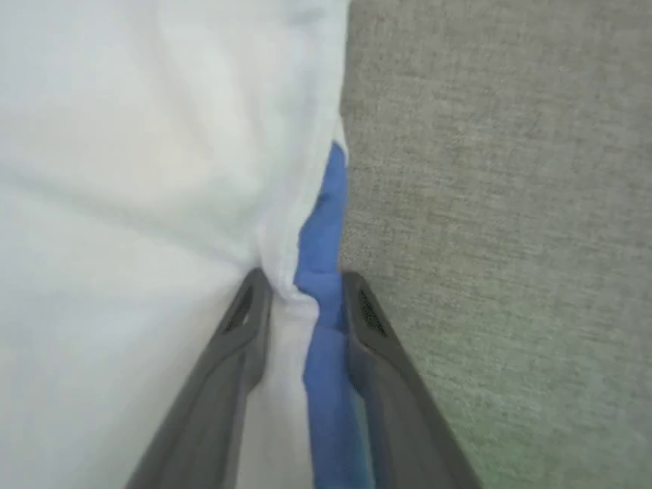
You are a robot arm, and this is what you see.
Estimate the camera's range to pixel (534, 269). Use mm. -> 95 millimetres.
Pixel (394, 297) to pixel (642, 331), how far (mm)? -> 58 millimetres.
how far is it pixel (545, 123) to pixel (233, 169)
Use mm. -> 79 millimetres.
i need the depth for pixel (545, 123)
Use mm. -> 97 millimetres.
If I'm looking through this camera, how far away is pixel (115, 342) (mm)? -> 95 millimetres.
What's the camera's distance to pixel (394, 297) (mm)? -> 96 millimetres.
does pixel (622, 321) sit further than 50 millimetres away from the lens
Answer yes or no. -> Yes.
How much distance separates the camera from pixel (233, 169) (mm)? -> 96 millimetres.
